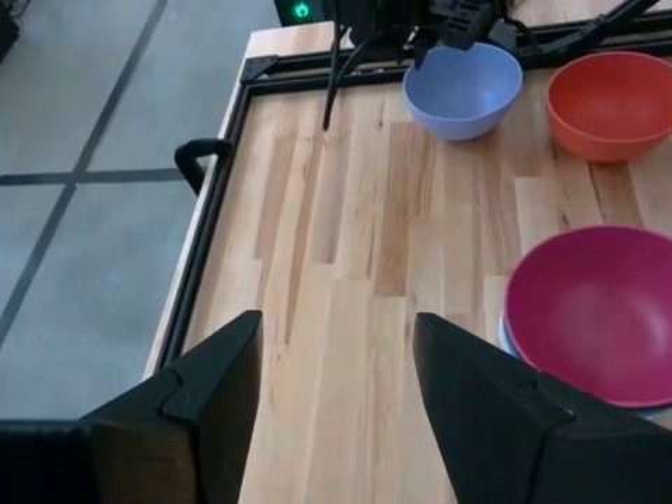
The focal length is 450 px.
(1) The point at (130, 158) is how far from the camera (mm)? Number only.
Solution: 2181
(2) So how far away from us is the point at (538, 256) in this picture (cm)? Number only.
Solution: 39.6
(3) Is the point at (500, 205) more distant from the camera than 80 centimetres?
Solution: No.
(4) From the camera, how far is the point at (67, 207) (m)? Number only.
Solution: 2.082
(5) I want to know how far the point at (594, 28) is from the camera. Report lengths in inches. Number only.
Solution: 25.0
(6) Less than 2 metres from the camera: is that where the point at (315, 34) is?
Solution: Yes.
